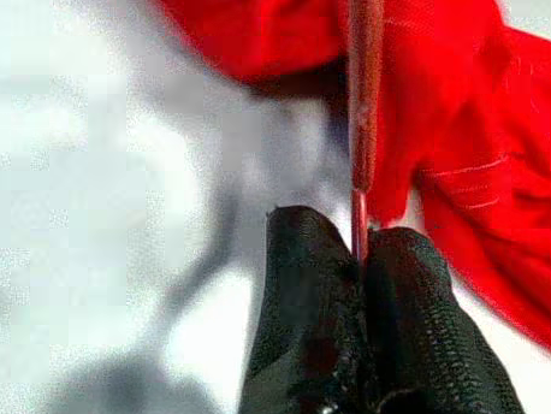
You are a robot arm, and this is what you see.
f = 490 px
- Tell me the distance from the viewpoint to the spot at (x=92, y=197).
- 14.5 centimetres from the camera.
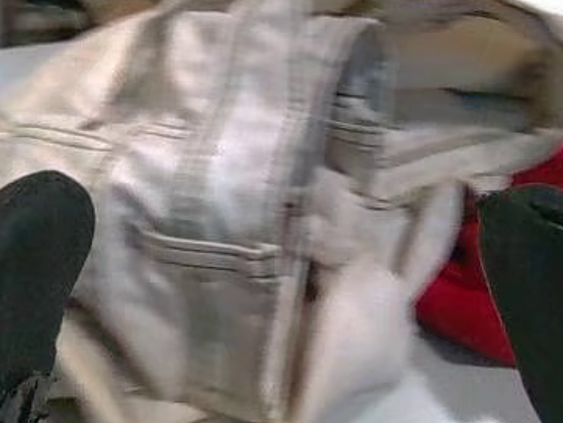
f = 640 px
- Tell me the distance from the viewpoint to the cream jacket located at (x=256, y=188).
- 21.7 centimetres from the camera.
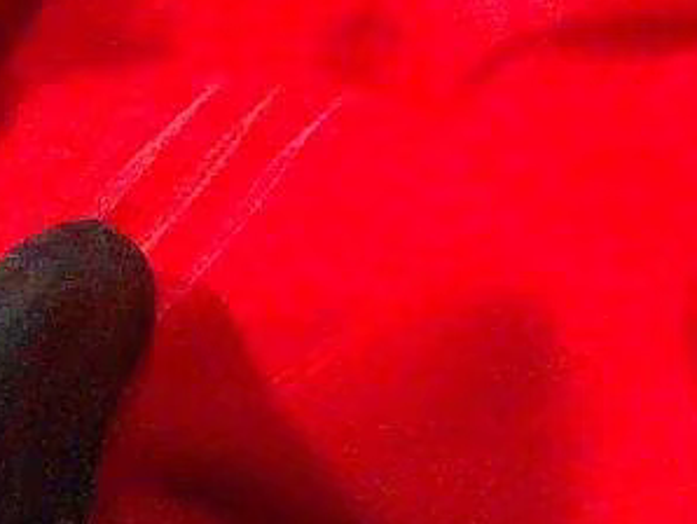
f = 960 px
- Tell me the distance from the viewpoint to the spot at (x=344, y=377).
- 10.4 centimetres from the camera.
